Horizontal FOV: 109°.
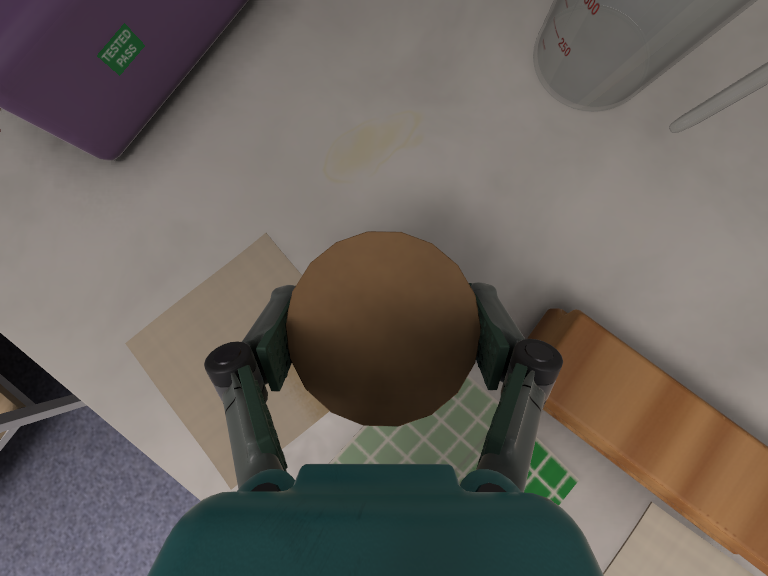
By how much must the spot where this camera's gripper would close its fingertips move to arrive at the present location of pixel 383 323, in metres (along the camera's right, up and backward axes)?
(0.000, -0.003, 0.021)

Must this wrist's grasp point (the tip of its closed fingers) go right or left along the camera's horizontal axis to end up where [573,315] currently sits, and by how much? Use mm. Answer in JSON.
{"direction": "right", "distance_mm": 130}

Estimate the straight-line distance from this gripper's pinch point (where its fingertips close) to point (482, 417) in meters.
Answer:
0.148

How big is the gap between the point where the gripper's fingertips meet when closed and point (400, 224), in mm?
121

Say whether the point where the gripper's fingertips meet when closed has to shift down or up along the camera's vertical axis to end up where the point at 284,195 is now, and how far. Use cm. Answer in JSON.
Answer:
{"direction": "up", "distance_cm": 9.2}

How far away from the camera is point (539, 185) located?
23.6cm

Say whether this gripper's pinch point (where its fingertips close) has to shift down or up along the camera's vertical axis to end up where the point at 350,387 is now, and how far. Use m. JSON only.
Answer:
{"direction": "down", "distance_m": 0.029}

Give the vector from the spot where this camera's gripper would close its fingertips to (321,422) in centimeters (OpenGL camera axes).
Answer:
(-5.1, -9.8, -8.9)

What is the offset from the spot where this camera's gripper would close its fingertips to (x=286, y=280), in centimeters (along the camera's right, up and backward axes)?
(-8.2, 1.8, -9.7)

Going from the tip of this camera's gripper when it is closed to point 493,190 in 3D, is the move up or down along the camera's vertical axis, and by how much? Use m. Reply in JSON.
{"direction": "up", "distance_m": 0.095}

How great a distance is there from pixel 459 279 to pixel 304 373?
75 mm

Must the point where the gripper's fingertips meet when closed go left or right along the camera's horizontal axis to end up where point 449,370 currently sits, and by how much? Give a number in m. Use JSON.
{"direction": "right", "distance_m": 0.027}

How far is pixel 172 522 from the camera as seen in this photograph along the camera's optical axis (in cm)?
107.9

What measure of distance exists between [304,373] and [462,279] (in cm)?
7.6

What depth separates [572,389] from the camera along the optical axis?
7.05 inches

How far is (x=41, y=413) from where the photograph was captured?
911 millimetres

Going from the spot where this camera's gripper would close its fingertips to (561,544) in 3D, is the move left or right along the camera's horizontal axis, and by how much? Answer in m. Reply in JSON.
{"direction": "right", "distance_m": 0.027}

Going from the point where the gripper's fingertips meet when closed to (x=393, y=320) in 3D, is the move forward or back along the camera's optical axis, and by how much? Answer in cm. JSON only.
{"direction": "back", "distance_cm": 2.1}

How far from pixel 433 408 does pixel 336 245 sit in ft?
0.258

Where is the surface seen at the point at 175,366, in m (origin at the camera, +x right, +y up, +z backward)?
(-0.173, -0.065, -0.229)
